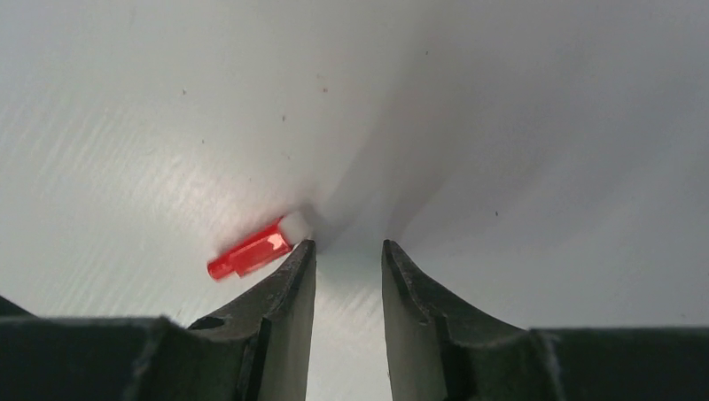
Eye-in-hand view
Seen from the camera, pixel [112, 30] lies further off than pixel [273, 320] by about 59 mm.
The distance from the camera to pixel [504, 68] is 132 mm.
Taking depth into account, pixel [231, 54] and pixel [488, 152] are 99 mm apart.
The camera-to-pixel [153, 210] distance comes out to 150 mm.
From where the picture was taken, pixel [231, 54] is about 135 mm away.
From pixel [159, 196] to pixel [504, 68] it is 137 mm.
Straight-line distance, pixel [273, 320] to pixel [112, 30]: 125 mm.
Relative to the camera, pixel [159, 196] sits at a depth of 149 mm.
